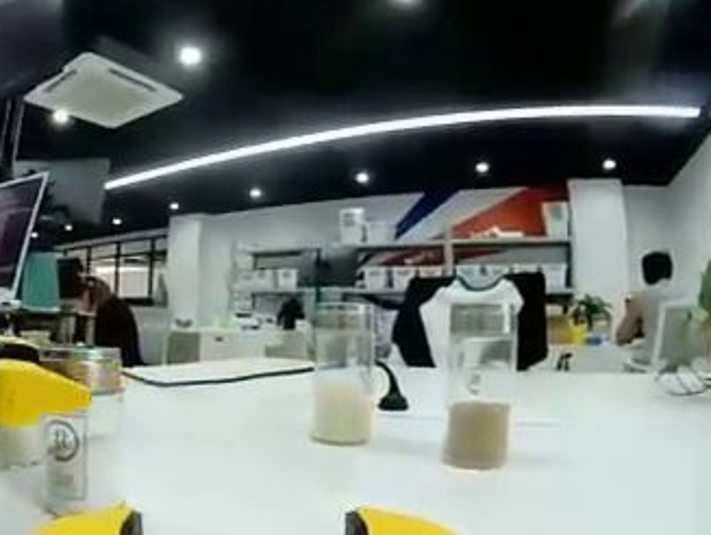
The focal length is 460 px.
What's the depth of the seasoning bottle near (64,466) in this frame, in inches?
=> 7.0 inches
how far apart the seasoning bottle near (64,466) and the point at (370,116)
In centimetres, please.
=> 447.2 centimetres
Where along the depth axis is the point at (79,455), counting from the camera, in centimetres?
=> 18.2 centimetres
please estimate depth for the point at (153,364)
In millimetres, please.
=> 2317 millimetres
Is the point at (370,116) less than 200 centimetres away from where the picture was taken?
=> nope
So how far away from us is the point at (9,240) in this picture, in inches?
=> 25.1 inches
